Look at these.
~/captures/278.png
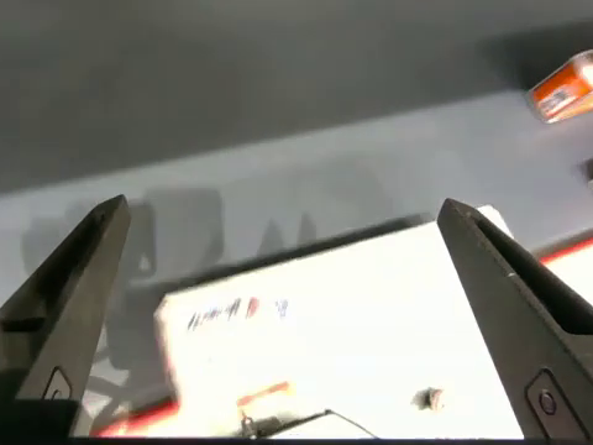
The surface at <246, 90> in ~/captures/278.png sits 0.30 m from the camera.
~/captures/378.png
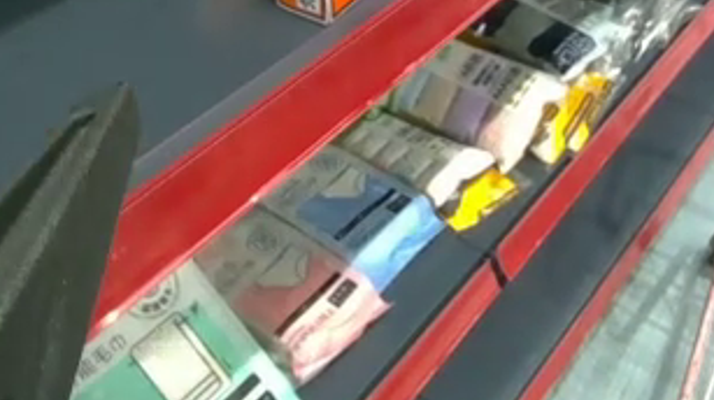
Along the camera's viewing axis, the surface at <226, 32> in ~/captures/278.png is 0.32 m out.
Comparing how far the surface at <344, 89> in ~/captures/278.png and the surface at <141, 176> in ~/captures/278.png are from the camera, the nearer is the surface at <141, 176> in ~/captures/278.png.
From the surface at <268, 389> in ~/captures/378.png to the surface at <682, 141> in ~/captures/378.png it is 1.09 m.
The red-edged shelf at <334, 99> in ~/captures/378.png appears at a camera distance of 0.38 m.
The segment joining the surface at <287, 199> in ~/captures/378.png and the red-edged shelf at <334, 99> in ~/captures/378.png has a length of 0.44 m.
